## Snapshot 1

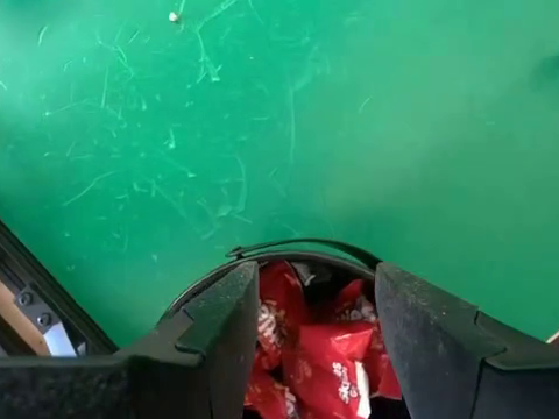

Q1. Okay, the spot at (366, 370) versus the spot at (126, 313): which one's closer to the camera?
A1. Going with the spot at (366, 370).

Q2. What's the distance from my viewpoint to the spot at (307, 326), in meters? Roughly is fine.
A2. The depth is 0.24 metres.

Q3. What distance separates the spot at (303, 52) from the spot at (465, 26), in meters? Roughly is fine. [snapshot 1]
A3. ~0.12 metres

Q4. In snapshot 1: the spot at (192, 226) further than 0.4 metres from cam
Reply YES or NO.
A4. NO

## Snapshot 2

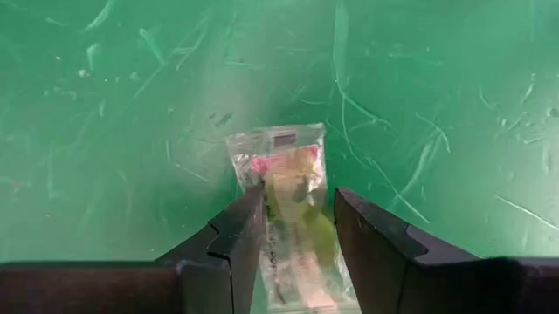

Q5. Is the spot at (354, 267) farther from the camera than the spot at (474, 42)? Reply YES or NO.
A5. NO

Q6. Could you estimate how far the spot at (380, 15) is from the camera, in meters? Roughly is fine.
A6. 0.11 metres, roughly.

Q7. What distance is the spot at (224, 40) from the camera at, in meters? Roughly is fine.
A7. Estimated at 0.11 metres.

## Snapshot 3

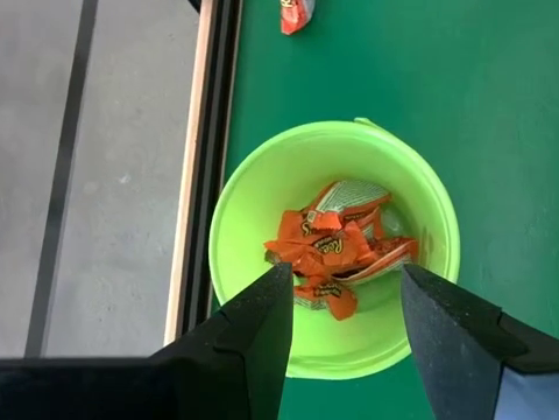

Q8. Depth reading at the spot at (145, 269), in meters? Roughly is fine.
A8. It's about 1.37 metres away.

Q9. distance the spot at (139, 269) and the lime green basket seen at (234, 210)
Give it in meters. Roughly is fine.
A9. Roughly 1.24 metres.

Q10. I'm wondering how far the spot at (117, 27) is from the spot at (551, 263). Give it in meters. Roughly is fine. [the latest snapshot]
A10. Approximately 1.72 metres.

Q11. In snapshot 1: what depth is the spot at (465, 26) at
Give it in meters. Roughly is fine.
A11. I'd estimate 0.27 metres.

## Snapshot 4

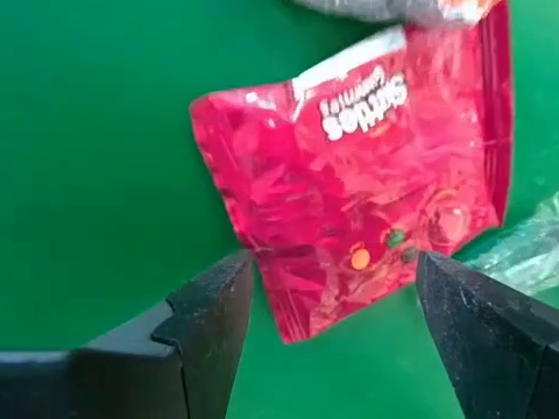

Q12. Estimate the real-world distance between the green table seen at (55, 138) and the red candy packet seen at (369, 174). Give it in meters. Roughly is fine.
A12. I get 0.08 metres.

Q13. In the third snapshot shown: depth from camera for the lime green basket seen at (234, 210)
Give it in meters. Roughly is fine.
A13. 0.25 metres from the camera.

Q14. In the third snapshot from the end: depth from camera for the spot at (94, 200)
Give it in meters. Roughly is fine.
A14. Around 0.12 metres.

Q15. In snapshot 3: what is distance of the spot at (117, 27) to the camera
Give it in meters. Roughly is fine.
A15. The spot at (117, 27) sits about 1.56 metres away.

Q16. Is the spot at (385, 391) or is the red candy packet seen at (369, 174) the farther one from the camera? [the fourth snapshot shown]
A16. The spot at (385, 391), I'd say.

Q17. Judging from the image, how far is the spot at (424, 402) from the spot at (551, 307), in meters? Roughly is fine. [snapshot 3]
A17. ~0.12 metres

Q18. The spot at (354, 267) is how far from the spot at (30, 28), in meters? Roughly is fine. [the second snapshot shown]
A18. They're about 0.15 metres apart.

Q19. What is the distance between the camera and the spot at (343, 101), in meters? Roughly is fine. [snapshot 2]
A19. Depth: 0.12 metres.

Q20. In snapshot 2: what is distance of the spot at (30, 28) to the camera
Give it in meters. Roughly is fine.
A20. I'd say 0.11 metres.

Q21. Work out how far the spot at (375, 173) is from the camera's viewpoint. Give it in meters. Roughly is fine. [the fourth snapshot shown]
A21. Close to 0.11 metres.

